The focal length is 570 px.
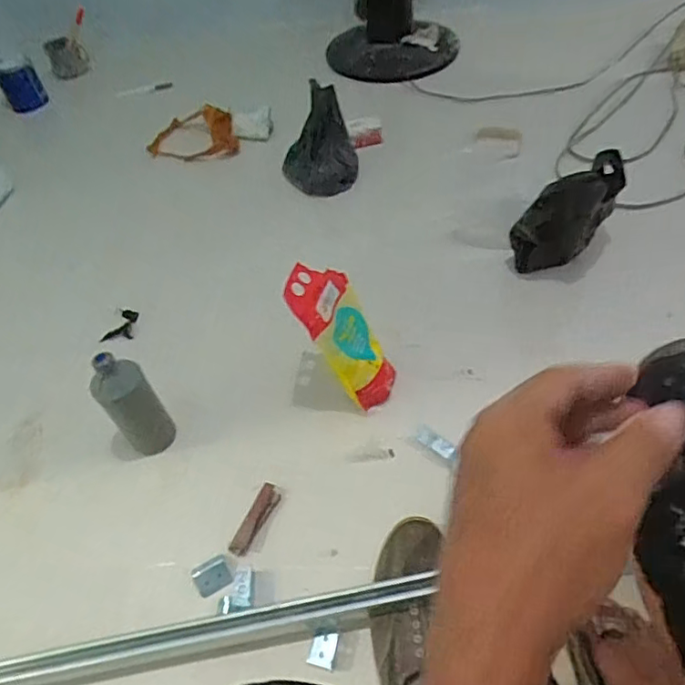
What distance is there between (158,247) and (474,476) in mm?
1015

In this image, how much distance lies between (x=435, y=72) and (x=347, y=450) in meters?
1.180

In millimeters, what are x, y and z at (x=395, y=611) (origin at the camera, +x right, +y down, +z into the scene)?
(64, 324, 689)

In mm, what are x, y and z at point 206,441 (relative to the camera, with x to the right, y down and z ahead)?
(-211, 153, 888)

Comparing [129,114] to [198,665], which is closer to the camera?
[198,665]

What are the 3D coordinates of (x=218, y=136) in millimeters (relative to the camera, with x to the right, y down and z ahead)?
(-304, -504, 1399)

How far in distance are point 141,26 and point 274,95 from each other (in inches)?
17.20

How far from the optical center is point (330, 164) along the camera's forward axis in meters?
1.276

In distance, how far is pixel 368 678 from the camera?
2.211ft

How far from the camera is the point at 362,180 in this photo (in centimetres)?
133.3

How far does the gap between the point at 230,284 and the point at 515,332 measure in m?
0.613

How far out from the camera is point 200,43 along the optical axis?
1387mm

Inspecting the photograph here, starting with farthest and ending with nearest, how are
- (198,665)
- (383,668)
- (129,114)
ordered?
(129,114), (198,665), (383,668)

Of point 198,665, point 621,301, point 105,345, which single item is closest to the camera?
point 198,665

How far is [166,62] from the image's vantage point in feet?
4.990

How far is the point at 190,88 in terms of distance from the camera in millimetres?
1571

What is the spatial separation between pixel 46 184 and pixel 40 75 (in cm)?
38.2

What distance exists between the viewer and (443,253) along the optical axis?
117.0cm

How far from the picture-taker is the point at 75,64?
1.634 metres

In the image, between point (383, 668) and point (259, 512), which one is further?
point (259, 512)

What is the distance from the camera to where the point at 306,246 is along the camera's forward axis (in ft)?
4.766

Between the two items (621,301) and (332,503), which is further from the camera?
(621,301)

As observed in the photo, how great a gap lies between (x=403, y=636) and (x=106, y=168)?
69.19 inches
